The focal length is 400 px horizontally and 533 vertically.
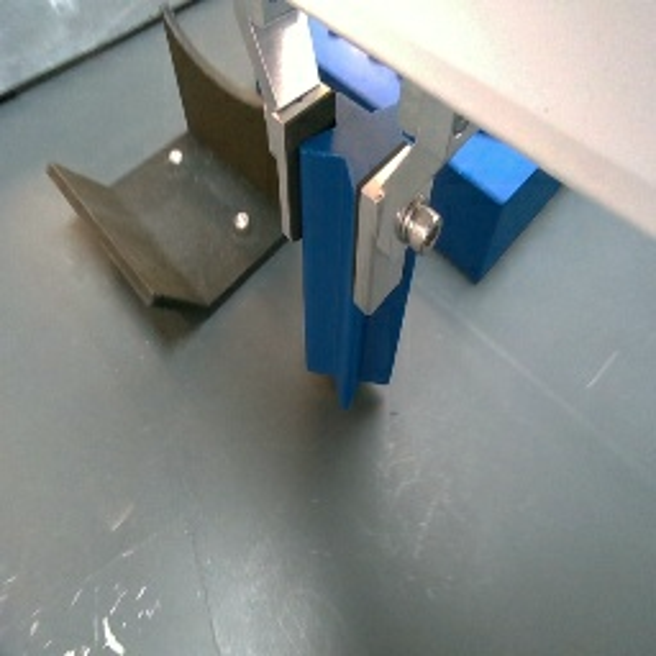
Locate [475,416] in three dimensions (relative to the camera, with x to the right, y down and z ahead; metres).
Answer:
(0.081, 0.035, 0.208)

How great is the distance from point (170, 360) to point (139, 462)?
46 mm

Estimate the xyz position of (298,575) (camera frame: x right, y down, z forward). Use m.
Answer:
(-0.010, 0.082, 0.175)

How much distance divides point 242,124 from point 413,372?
156 millimetres

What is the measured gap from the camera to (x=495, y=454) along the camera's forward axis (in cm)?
19.8

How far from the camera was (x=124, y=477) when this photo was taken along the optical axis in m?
0.20

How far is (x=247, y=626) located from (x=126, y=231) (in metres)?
0.18

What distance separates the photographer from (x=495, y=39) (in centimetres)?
6.2

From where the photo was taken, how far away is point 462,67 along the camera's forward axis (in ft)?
0.22

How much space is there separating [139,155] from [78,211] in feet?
0.31

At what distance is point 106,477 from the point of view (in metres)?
0.20

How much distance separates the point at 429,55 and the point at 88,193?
24.2 centimetres

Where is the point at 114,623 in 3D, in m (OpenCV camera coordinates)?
(-0.088, 0.094, 0.168)

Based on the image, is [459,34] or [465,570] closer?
[459,34]

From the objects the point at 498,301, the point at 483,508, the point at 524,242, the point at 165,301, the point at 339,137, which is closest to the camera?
the point at 339,137

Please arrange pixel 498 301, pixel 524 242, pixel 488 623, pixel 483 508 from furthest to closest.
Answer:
1. pixel 524 242
2. pixel 498 301
3. pixel 483 508
4. pixel 488 623

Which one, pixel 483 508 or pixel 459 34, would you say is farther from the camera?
pixel 483 508

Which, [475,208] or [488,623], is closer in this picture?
[488,623]

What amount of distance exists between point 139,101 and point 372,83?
21.0 centimetres

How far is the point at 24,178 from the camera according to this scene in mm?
300

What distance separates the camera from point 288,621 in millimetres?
168

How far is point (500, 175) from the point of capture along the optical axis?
217 millimetres

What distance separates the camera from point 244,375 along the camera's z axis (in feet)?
0.72
